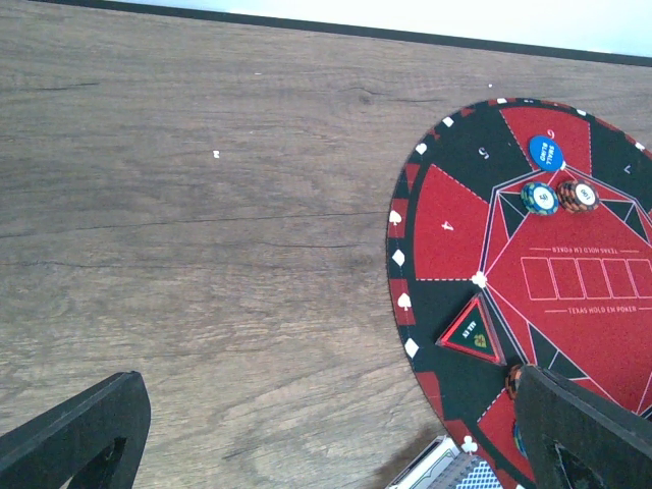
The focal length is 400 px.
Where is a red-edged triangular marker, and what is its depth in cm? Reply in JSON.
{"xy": [470, 335], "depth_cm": 37.0}
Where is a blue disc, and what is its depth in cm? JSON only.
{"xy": [546, 153], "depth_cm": 48.2}
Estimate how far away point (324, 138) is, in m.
0.408
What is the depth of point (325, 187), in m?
0.389
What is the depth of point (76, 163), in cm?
33.2
